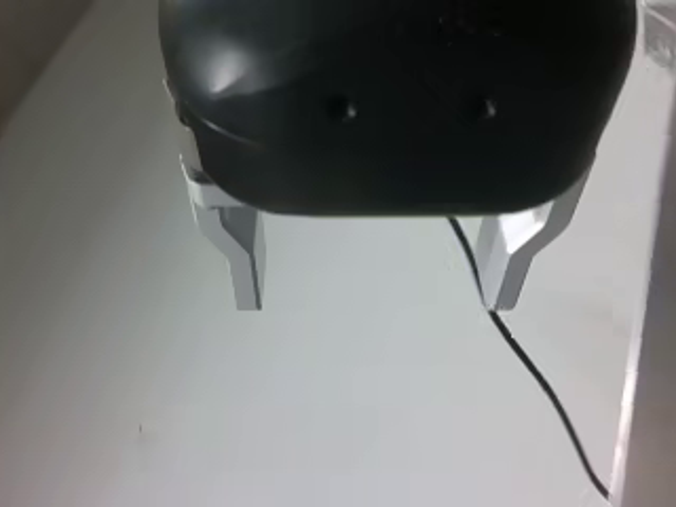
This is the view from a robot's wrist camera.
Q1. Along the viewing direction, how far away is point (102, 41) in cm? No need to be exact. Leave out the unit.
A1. 224

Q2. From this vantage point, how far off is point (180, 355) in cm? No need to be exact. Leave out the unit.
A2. 135

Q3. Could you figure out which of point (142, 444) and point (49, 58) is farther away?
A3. point (49, 58)

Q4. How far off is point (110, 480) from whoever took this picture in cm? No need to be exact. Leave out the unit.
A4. 123

